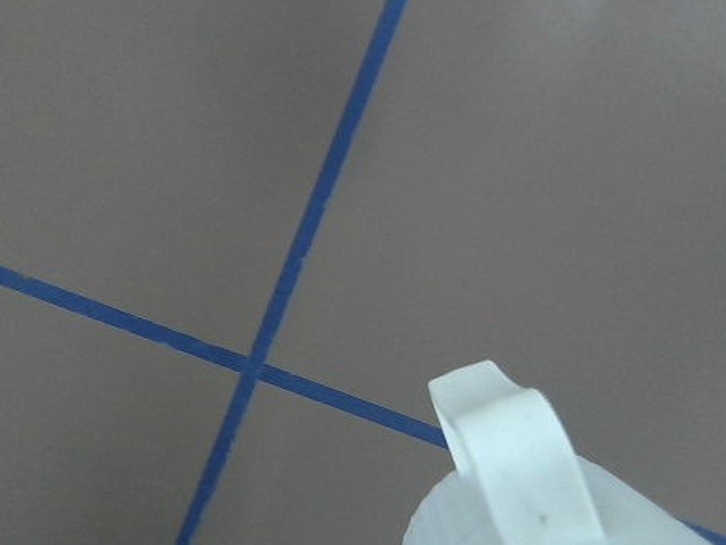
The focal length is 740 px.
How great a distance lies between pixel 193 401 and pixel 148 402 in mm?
25

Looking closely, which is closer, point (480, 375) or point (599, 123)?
point (480, 375)

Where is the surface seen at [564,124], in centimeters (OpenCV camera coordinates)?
(10.8, -7.9, 40.1)

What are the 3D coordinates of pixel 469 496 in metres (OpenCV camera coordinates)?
(0.025, 0.053, 0.172)

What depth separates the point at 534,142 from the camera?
0.40m

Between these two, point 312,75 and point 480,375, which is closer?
point 480,375

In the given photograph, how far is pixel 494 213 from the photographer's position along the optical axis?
15.92 inches

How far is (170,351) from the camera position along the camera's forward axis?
1.340ft

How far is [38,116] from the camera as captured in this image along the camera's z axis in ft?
1.30

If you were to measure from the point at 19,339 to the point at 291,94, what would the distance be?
200 millimetres

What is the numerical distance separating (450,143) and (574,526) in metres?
0.28

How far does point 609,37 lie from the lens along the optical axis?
1.302 feet

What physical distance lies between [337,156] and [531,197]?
0.11 m

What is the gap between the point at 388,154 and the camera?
401 millimetres

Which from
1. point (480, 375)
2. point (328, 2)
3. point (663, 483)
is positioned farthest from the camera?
point (663, 483)

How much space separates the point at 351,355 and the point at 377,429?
0.150ft

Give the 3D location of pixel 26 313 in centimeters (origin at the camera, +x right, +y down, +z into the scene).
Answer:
(-18.4, 2.3, 40.5)

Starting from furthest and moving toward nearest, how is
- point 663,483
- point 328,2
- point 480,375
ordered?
point 663,483 → point 328,2 → point 480,375

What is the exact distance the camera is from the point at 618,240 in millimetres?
407

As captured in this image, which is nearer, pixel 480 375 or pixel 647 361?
pixel 480 375

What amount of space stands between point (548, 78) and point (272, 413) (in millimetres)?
236

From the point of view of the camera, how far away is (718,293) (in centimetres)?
41.1

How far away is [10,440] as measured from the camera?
41.1 cm
